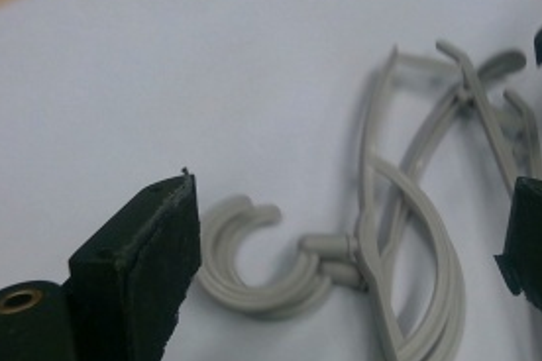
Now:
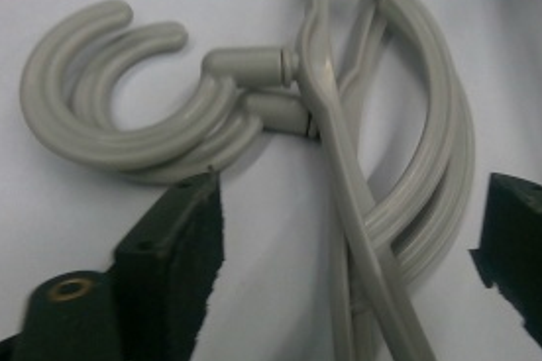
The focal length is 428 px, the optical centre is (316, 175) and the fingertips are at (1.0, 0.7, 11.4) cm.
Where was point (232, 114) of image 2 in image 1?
[314, 275]
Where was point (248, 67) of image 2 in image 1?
[327, 248]
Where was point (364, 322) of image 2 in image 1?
out of view
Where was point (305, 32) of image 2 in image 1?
[360, 223]
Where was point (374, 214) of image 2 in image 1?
[403, 347]
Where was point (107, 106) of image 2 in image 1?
[234, 263]
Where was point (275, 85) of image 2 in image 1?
[342, 258]
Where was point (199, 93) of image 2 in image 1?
[296, 263]
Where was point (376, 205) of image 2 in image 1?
[404, 340]
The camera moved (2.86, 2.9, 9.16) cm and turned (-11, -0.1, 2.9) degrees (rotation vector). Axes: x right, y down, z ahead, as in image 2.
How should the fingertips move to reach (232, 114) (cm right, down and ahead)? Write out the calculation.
Same point in image 1: (314, 275)
Lens distortion: small
With the camera's turn undone = (314, 275) rotated by (11, 0.1, -2.9) degrees = (318, 191)
Disparity in x = 318 - 232 = 86 px
Pixels from centre = 318 - 316 = 2 px
Depth = (focal length * move right - pixels from centre * move ahead) / disparity = (428 * 2.86 - 2 * 9.16) / 86 = (1224.08 - 18.32) / 86 = 1205.76 / 86 = 14.0 cm
Right of the camera = (x - centre x) * depth / focal length = (232 - 316) * 14.0 / 428 = -2.7 cm
Down from the camera = (y - centre y) * depth / focal length = (114 - 175) * 14.0 / 428 = -2.0 cm
From the fingertips = (right, down, depth) - fingertips = (-2.7, -2.0, 14.0) - (1.0, 0.7, 11.4) = (-3.7, -2.7, 2.6) cm
Is that point where the fingertips would close? no
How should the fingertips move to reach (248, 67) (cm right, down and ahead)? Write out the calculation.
Same point in image 1: (327, 248)
Lens distortion: small
With the camera's turn undone = (327, 248) rotated by (11, 0.1, -2.9) degrees = (329, 165)
Disparity in y = 165 - 67 = 98 px
Pixels from centre = 165 - 175 = -10 px
Depth = (focal length * move down - pixels from centre * move ahead) / disparity = (428 * 2.9 - (-10) * 9.16) / 98 = (1241.2 - (-91.6)) / 98 = 1332.8 / 98 = 13.6 cm
Right of the camera = (x - centre x) * depth / focal length = (248 - 316) * 13.6 / 428 = -2.2 cm
Down from the camera = (y - centre y) * depth / focal length = (67 - 175) * 13.6 / 428 = -3.4 cm
From the fingertips = (right, down, depth) - fingertips = (-2.2, -3.4, 13.6) - (1.0, 0.7, 11.4) = (-3.2, -4.1, 2.2) cm
Is that point where the fingertips would close? no
